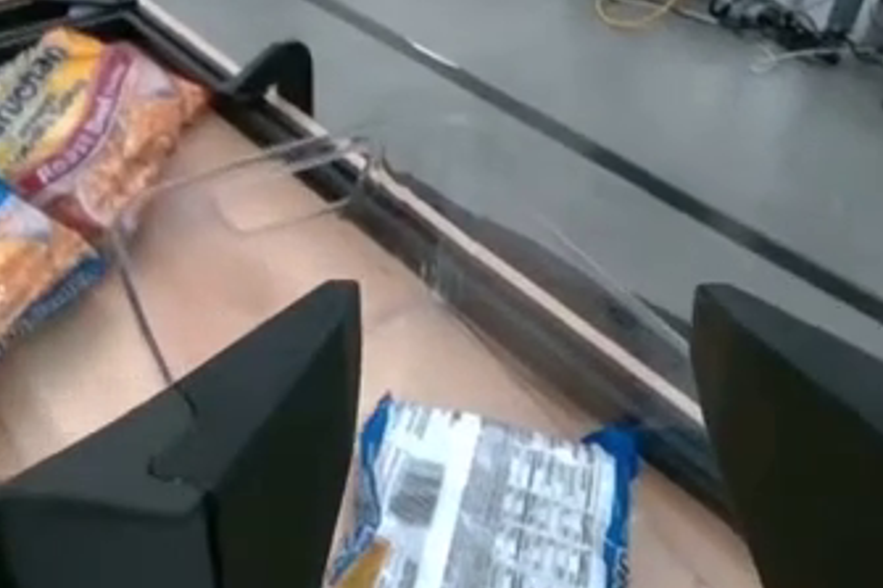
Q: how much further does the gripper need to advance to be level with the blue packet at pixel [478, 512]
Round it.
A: 11 centimetres
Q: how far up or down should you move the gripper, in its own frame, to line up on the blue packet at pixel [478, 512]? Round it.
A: 13 centimetres down
